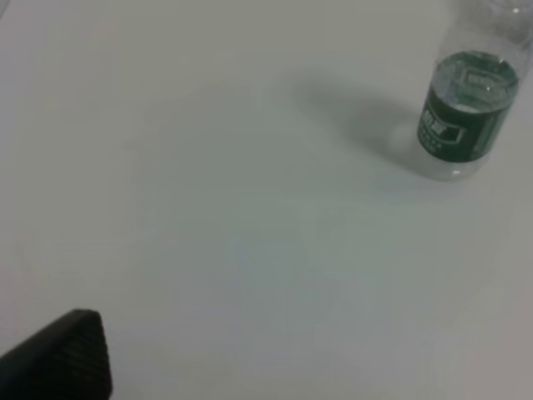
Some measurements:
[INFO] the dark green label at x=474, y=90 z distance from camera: 343 millimeters
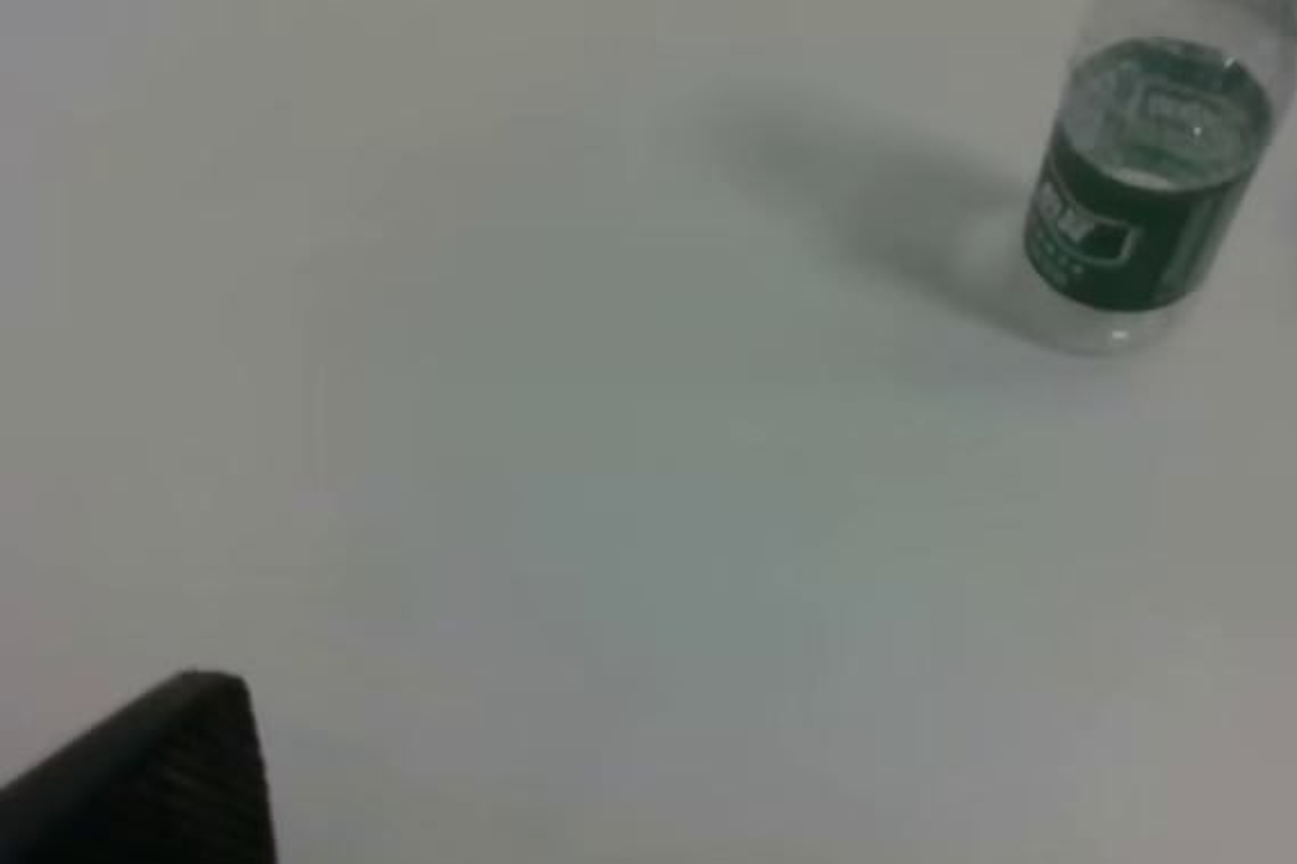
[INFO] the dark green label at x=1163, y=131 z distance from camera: 343 millimeters
